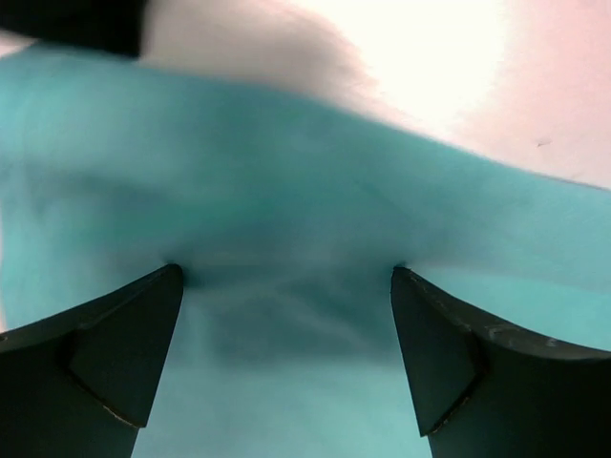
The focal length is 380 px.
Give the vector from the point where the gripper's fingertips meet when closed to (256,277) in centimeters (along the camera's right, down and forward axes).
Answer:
(-1.2, 0.1, 0.2)

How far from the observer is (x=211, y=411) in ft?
0.604

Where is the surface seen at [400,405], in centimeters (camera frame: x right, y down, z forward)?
(5.0, 8.4, 18.1)

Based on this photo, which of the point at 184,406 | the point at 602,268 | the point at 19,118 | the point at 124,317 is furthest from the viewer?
the point at 184,406

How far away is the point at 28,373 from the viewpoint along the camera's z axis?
6.6cm

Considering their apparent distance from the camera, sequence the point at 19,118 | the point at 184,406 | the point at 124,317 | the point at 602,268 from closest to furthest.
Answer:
the point at 124,317 → the point at 19,118 → the point at 602,268 → the point at 184,406

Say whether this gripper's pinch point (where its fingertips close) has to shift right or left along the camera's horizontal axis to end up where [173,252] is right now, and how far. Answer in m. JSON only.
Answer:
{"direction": "left", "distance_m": 0.044}

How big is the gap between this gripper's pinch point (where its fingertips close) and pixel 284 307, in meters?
0.017

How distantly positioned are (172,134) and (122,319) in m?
0.064

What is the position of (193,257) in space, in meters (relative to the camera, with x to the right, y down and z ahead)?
(-0.041, 0.010, 0.148)

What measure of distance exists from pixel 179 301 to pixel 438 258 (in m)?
0.103

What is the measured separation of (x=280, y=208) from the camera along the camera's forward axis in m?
0.139

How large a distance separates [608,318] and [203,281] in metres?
0.172

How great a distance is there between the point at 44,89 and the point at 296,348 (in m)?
0.137

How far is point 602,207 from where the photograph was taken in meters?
0.138

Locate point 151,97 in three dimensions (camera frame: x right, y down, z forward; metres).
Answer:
(-0.049, -0.045, 0.123)

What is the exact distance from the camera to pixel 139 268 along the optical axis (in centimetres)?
15.1

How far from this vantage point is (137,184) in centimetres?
13.6

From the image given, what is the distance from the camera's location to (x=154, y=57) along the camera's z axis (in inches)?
4.65

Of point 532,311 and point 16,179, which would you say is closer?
point 16,179

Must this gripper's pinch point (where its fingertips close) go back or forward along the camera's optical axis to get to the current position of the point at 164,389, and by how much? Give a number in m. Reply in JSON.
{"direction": "forward", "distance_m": 0.029}

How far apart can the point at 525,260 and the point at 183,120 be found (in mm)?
139

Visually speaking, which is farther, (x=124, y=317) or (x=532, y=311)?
(x=532, y=311)

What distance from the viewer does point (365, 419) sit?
0.186 m

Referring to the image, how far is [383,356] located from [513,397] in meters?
0.109

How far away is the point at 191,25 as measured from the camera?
0.374ft

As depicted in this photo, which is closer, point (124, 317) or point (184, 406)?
point (124, 317)
